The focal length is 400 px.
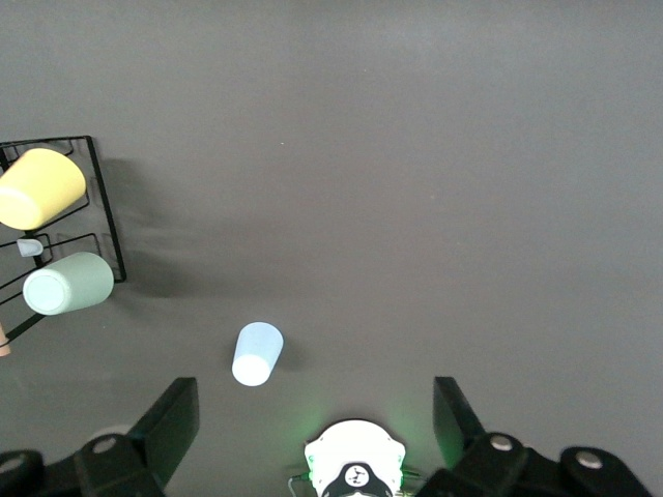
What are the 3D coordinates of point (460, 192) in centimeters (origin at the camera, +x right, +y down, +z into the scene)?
(18.6, -8.6, 59.0)

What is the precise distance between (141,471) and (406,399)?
69.5 cm

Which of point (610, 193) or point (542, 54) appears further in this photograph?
point (610, 193)

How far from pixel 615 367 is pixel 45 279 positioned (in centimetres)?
88.6

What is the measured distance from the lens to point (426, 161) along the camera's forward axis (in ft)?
1.884

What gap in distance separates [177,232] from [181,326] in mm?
167

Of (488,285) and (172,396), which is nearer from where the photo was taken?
(172,396)

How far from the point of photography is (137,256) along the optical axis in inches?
24.71

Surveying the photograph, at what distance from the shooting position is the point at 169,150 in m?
0.570

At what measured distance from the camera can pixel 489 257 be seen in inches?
24.69

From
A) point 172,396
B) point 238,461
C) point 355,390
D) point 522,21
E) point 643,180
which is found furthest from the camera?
point 238,461

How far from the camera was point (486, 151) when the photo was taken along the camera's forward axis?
1.868 feet

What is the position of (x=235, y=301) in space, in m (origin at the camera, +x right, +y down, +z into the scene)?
(-0.161, 0.085, 0.656)

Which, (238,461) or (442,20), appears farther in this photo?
(238,461)

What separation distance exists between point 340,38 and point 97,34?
316 mm

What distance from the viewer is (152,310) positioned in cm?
66.1

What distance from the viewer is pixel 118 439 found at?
0.359ft

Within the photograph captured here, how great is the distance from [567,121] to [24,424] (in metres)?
1.055

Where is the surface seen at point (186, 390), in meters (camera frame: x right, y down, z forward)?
(-0.052, 0.050, 0.140)

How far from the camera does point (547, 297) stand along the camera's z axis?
0.651m

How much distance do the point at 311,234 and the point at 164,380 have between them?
38.4 cm

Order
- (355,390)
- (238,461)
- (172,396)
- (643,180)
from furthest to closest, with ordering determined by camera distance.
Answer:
(238,461), (355,390), (643,180), (172,396)

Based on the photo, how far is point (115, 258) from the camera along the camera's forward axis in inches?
24.69
